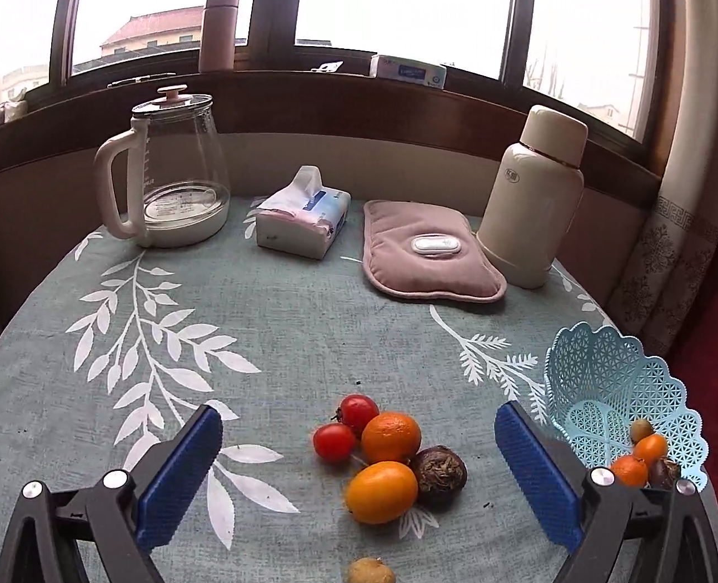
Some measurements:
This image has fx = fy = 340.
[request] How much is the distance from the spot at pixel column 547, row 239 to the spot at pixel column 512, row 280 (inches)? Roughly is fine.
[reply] 3
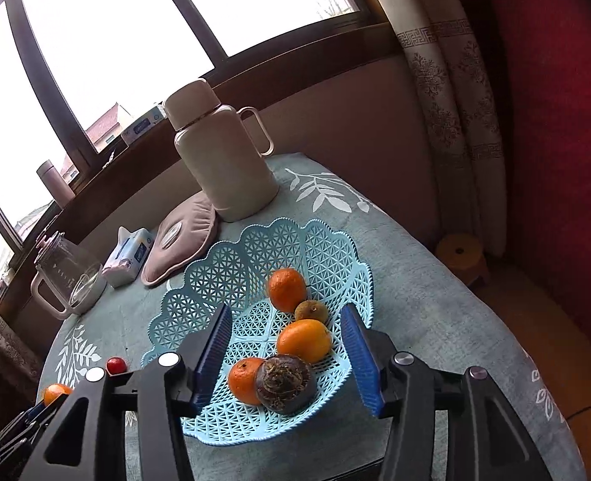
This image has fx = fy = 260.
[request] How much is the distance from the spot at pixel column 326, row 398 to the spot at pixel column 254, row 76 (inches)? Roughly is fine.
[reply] 27
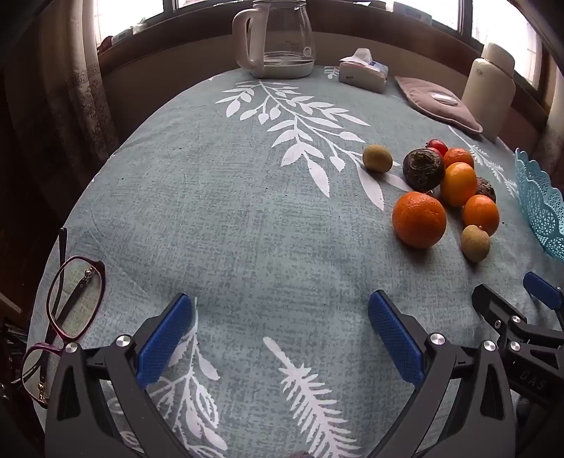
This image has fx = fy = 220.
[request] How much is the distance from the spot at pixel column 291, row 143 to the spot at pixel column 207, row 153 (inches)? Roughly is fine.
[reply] 3
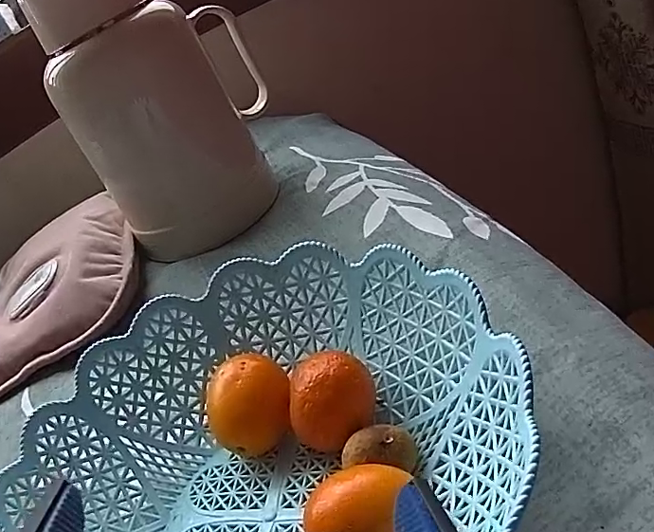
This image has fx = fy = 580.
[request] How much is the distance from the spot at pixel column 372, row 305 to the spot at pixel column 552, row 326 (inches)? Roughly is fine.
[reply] 3
